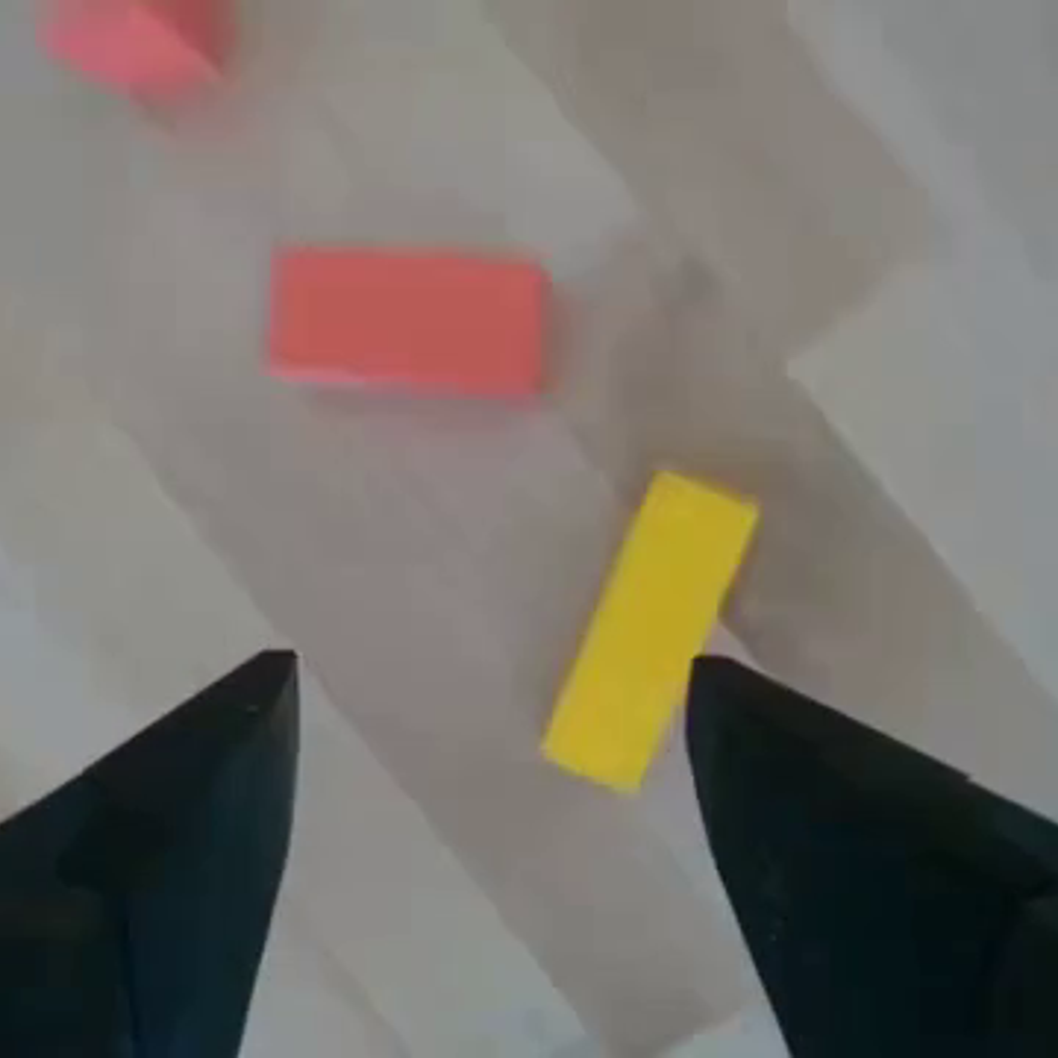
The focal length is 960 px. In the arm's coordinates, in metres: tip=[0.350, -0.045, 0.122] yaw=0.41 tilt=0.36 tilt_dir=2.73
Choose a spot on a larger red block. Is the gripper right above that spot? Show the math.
Larger red block: pixel (407, 318)
Spot straight below the gripper: (582, 550)
Offset right in the picture ~ -0.037 m
Offset up in the picture ~ 0.054 m
Picture right, in the arm's axes = (cos(yaw), sin(yaw)) = (cos(0.41), sin(0.41)) = (0.917, 0.399)
Picture up, in the arm's axes = (-sin(yaw), cos(yaw)) = (-0.399, 0.917)
Move = offset right * picture right + offset up * picture up = -0.037 * (0.917, 0.399) + 0.054 * (-0.399, 0.917) = (-0.055, 0.035) m
New position = tip + move = (0.350, -0.045) + (-0.055, 0.035) = (0.295, -0.010) m
Length of the move = sqrt((-0.055)**2 + 0.035**2) = 0.065 m
Lined up (within 0.02 m)? 0.065 >= 0.02, so no
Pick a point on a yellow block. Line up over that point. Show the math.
Yellow block: pixel (648, 633)
Spot straight below the gripper: (582, 550)
Offset right in the picture ~ 0.016 m
Offset up in the picture ~ -0.018 m
Picture right, in the arm's axes = (cos(yaw), sin(yaw)) = (cos(0.41), sin(0.41)) = (0.917, 0.399)
Picture up, in the arm's axes = (-sin(yaw), cos(yaw)) = (-0.399, 0.917)
Move = offset right * picture right + offset up * picture up = 0.016 * (0.917, 0.399) + (-0.018) * (-0.399, 0.917) = (0.022, -0.010) m
New position = tip + move = (0.350, -0.045) + (0.022, -0.010) = (0.372, -0.055) m
Length of the move = sqrt(0.022**2 + (-0.010)**2) = 0.024 m
Lined up to begin with (within 0.02 m)? 0.024 >= 0.02, so no
